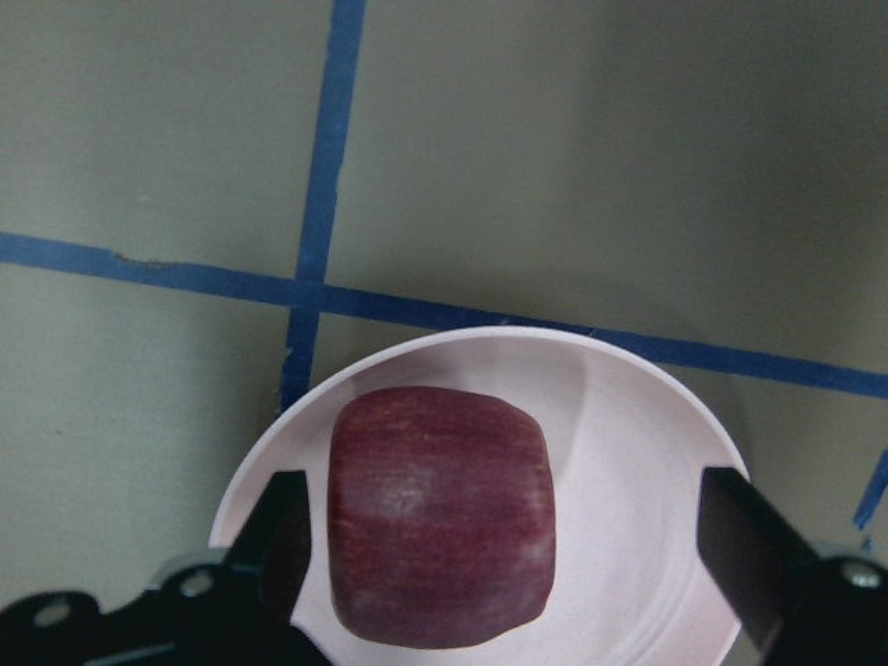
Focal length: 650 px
Projected onto the approach axis, the distance from the fingertips to the plate @ (636, 600) comes to 8.5 centimeters.
Lining the jaws up with the apple @ (441, 496) requires a translation of 1.5 centimeters left and 0.4 centimeters down.
The in-plane displacement between the gripper axis and the plate @ (636, 600) amounts to 5.9 centimeters right and 8.8 centimeters down.
